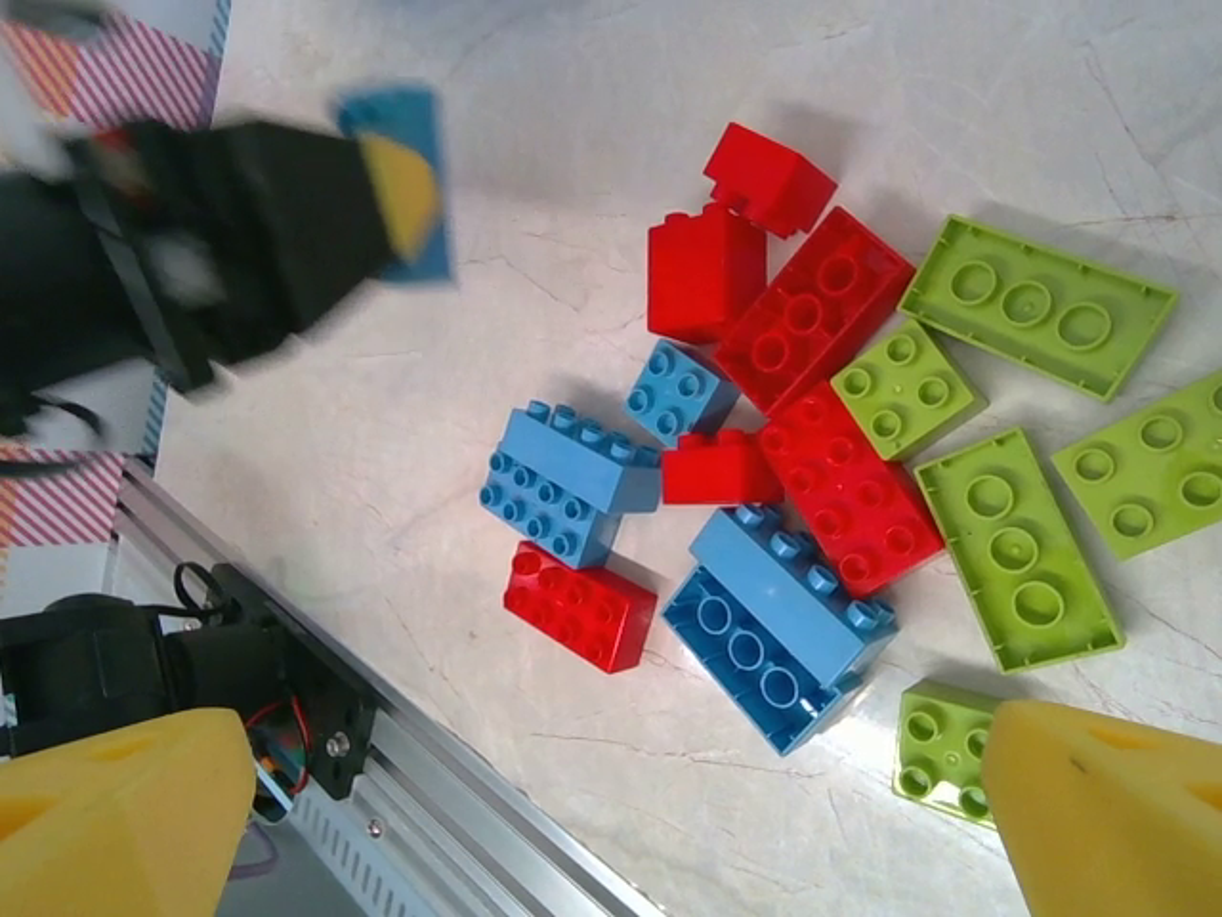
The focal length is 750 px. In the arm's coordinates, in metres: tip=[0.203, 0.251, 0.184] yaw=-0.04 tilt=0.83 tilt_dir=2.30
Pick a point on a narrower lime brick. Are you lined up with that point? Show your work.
Narrower lime brick: at (905, 392)
Where the gripper would land if lowered straight down: (958, 616)
Gap right in the image ≈ -0.006 m
Gap up in the image ≈ 0.068 m
Image right, in the arm's axes = (cos(yaw), sin(yaw)) = (cos(-0.04), sin(-0.04)) = (0.999, -0.040)
Image up, in the arm's axes = (-sin(yaw), cos(yaw)) = (0.040, 0.999)
Move = gap right × image right + gap up × image up = -0.006 × (0.999, -0.040) + 0.068 × (0.040, 0.999) = (-0.003, 0.068) m
Target = tip + move = (0.203, 0.251) + (-0.003, 0.068) = (0.200, 0.319) m
Distance to move = √((-0.003)² + 0.068²) = 0.068 m
Lined up (within 0.02 m)? 0.068 ≥ 0.02, so no
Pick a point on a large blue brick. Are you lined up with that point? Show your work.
Large blue brick: at (783, 698)
Where the gripper would land if lowered straight down: (958, 616)
Gap right in the image ≈ -0.051 m
Gap up in the image ≈ -0.027 m
Image right, in the arm's axes = (cos(yaw), sin(yaw)) = (cos(-0.04), sin(-0.04)) = (0.999, -0.040)
Image up, in the arm's axes = (-sin(yaw), cos(yaw)) = (0.040, 0.999)
Move = gap right × image right + gap up × image up = -0.051 × (0.999, -0.040) + (-0.027) × (0.040, 0.999) = (-0.052, -0.025) m
Target = tip + move = (0.203, 0.251) + (-0.052, -0.025) = (0.151, 0.226) m
Distance to move = √((-0.052)² + (-0.025)²) = 0.058 m
Lined up (within 0.02 m)? 0.058 ≥ 0.02, so no
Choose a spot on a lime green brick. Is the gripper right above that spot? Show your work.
Lime green brick: at (1075, 319)
Where the gripper would land if lowered straight down: (958, 616)
Gap right in the image ≈ 0.038 m
Gap up in the image ≈ 0.084 m
Image right, in the arm's axes = (cos(yaw), sin(yaw)) = (cos(-0.04), sin(-0.04)) = (0.999, -0.040)
Image up, in the arm's axes = (-sin(yaw), cos(yaw)) = (0.040, 0.999)
Move = gap right × image right + gap up × image up = 0.038 × (0.999, -0.040) + 0.084 × (0.040, 0.999) = (0.041, 0.082) m
Target = tip + move = (0.203, 0.251) + (0.041, 0.082) = (0.244, 0.333) m
Distance to move = √(0.041² + 0.082²) = 0.092 m
Lined up (within 0.02 m)? 0.092 ≥ 0.02, so no
